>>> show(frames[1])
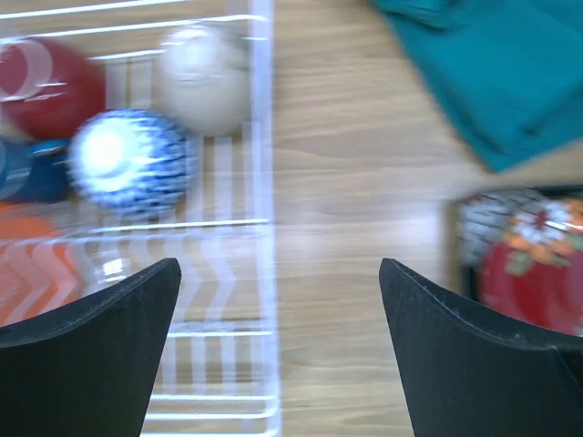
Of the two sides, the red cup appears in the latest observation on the left.
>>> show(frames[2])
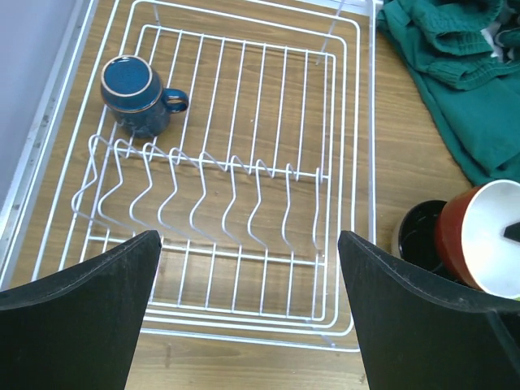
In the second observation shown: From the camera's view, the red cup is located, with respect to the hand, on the right.
